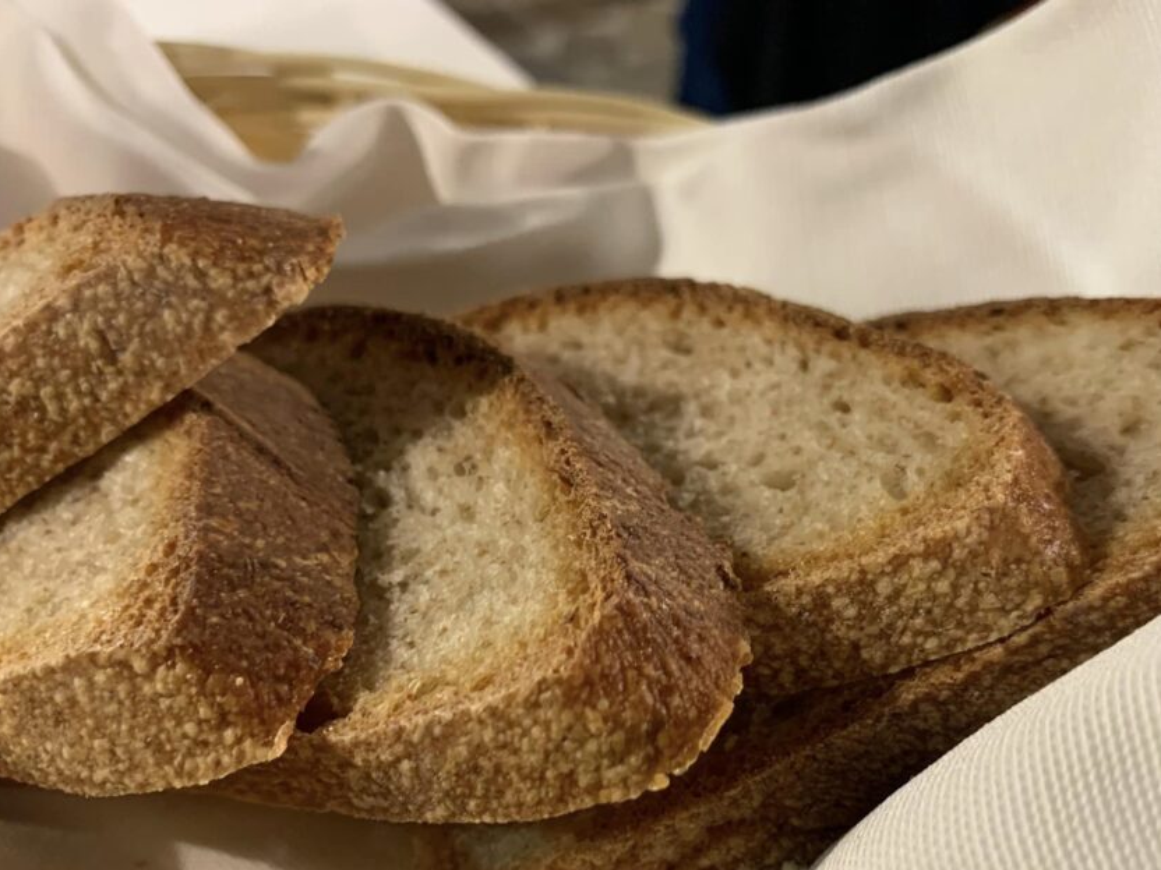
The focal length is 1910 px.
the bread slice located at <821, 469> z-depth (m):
0.269
